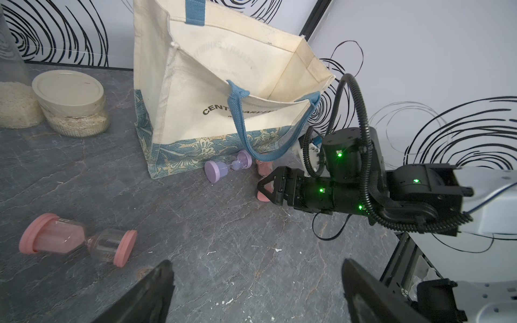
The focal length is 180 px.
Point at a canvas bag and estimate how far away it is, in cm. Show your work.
Location: (209, 54)
Edges: (135, 89), (325, 88)
Size in the image = sqrt((325 - 135)**2 + (89 - 88)**2) = 190 px
True size ~ 35.2 cm
Distance from the camera = focal length * true size / size in the image = 180 * 35.2 / 190 = 33.3 cm
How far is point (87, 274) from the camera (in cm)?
23.2
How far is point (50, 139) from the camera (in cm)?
29.4
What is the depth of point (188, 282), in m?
0.272
